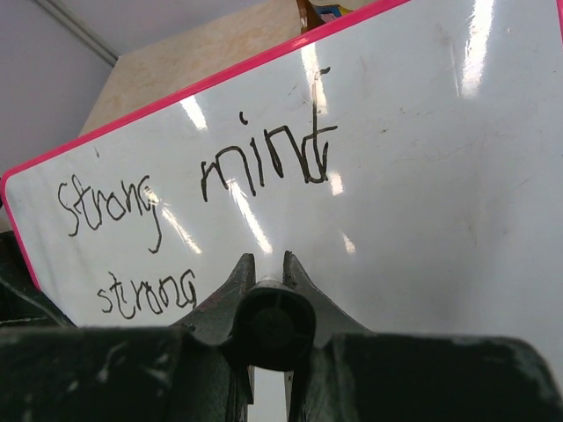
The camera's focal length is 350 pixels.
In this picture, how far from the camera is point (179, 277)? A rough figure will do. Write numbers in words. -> Twenty-four centimetres.
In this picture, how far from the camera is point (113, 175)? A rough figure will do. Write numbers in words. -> Twenty-five centimetres.
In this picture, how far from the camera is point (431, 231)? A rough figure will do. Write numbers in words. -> Seventeen centimetres.
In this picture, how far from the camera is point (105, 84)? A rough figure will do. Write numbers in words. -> Ninety centimetres.
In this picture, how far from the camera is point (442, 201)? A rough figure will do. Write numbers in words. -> Sixteen centimetres.
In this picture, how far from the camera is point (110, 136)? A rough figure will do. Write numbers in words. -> Twenty-four centimetres.
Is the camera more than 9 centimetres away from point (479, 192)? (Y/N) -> Y.
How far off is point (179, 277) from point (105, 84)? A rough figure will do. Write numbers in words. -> Eighty-five centimetres.
